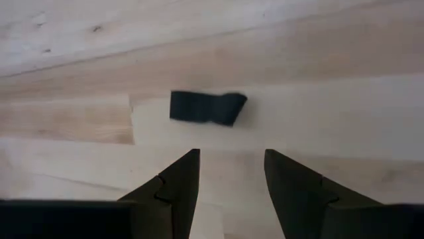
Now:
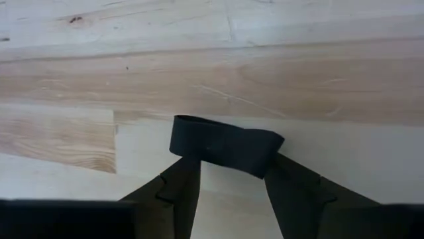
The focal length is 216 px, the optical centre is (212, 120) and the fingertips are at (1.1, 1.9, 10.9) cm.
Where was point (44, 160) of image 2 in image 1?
[80, 141]
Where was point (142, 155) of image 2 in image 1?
[152, 126]
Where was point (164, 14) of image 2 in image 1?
[161, 17]
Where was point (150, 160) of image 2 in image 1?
[158, 130]
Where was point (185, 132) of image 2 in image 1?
[180, 102]
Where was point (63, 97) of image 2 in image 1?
[91, 90]
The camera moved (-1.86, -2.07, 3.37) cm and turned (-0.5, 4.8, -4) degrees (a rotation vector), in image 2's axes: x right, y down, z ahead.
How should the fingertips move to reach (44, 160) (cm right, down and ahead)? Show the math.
Same point in image 1: (80, 141)
Lens distortion: small
Corrected for the turn = (80, 141) rotated by (0.5, -4.8, 4) degrees = (53, 130)
Disparity in y = 130 − 160 = -30 px
Pixels from centre = 130 − 120 = 10 px
Depth = (focal length × move down − pixels from centre × move ahead) / disparity = (216 × (-2.07) − 10 × 3.37) / (-30) = (-447.12 − 33.7) / (-30) = -480.82 / (-30) = 16.0 cm
Right of the camera ≈ -12.6 cm
Down from the camera ≈ 3.0 cm
From the fingertips = (right, down, depth) − fingertips = (-12.6, 3.0, 16.0) − (1.1, 1.9, 10.9) = (-13.7, 1.1, 5.1) cm
Between the fingers? no
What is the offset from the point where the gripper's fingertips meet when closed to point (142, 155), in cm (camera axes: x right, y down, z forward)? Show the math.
Same point in image 1: (152, 126)
Lens distortion: small
Corrected for the turn = (152, 126) rotated by (0.5, -4.8, 4) degrees = (132, 119)
Disparity in y = 119 − 155 = -36 px
Pixels from centre = 119 − 120 = -1 px
Depth = (focal length × move down − pixels from centre × move ahead) / disparity = (216 × (-2.07) − (-1) × 3.37) / (-36) = (-447.12 − (-3.37)) / (-36) = -443.75 / (-36) = 12.3 cm
Right of the camera = (x − centre x) × depth / focal length = (142 − 212) × 12.3 / 216 = -4.0 cm
Down from the camera = (y − centre y) × depth / focal length = (155 − 120) × 12.3 / 216 = 2.0 cm
From the fingertips = (right, down, depth) − fingertips = (-4.0, 2.0, 12.3) − (1.1, 1.9, 10.9) = (-5.1, 0.1, 1.4) cm
Between the fingers? no
